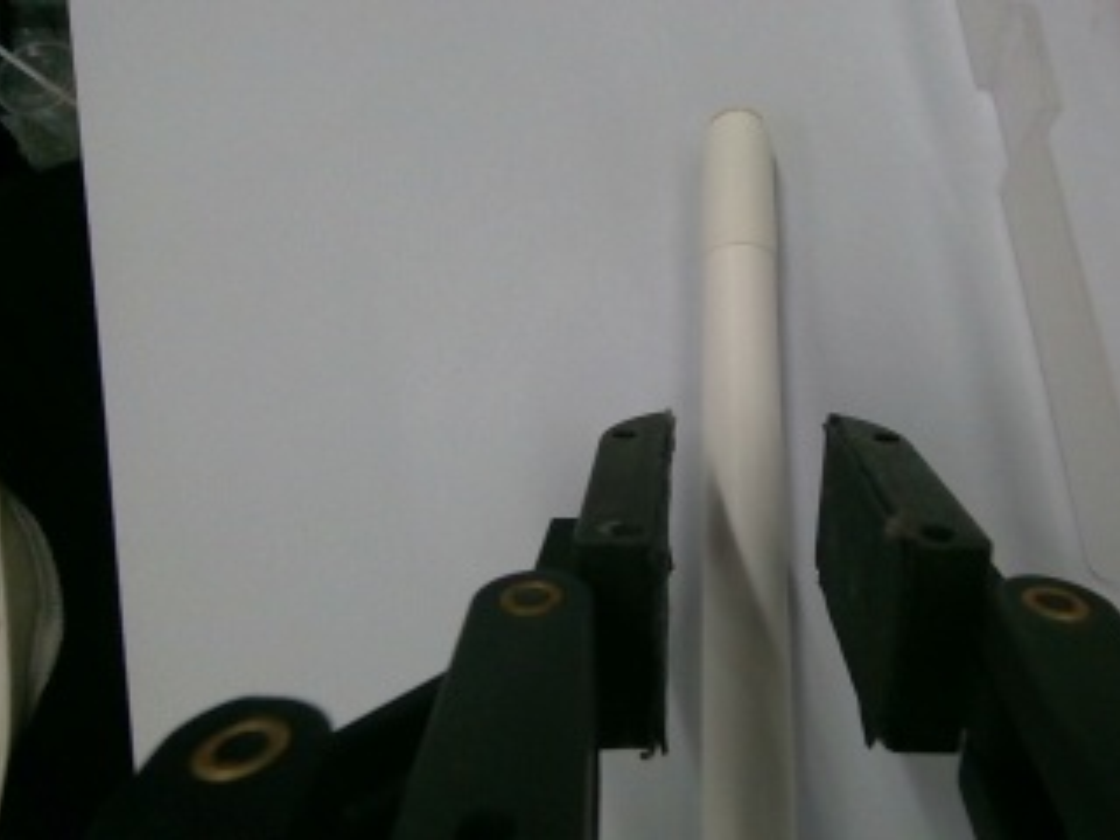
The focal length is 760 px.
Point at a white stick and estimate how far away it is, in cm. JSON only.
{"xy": [747, 551], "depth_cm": 11.4}
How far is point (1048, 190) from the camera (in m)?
0.139
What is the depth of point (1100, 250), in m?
0.134
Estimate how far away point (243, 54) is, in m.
0.158
